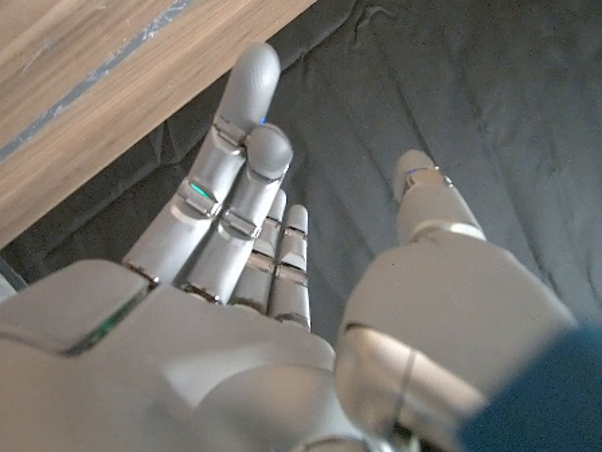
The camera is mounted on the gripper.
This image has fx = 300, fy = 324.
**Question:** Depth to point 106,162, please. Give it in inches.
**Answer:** Roughly 17 inches

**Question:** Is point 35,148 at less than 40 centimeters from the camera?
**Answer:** Yes

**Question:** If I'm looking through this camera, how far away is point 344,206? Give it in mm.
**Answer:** Roughly 552 millimeters

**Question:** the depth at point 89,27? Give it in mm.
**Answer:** Roughly 194 millimeters

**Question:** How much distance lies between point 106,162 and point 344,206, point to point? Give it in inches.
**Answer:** Roughly 15 inches

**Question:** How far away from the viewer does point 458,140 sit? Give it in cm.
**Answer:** Roughly 56 centimeters

